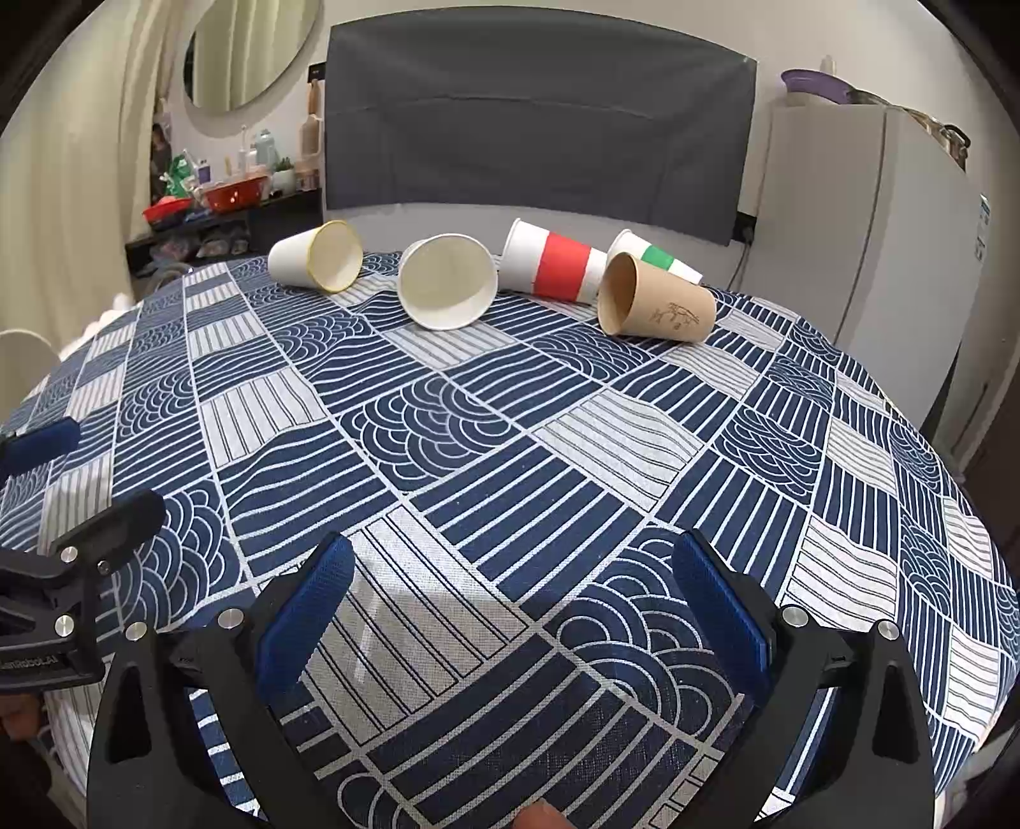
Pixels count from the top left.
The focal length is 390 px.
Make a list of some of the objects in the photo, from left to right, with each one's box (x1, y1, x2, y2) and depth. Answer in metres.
1. red plastic basket: [205, 175, 267, 214]; 0.626 m
2. clear plastic bottle: [254, 129, 279, 171]; 0.766 m
3. white paper cup: [268, 220, 363, 293]; 0.332 m
4. white paper cup: [397, 234, 498, 330]; 0.282 m
5. red and white cup: [499, 218, 607, 304]; 0.324 m
6. brown paper cup: [597, 253, 716, 342]; 0.264 m
7. green and white cup: [607, 229, 703, 284]; 0.342 m

